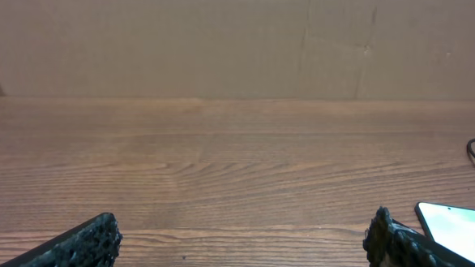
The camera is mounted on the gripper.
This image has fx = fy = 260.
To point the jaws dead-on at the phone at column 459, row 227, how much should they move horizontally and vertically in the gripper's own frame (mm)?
The gripper should go 245 millimeters right and 157 millimeters down.
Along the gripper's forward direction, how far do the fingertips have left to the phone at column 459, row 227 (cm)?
About 15.3 centimeters.
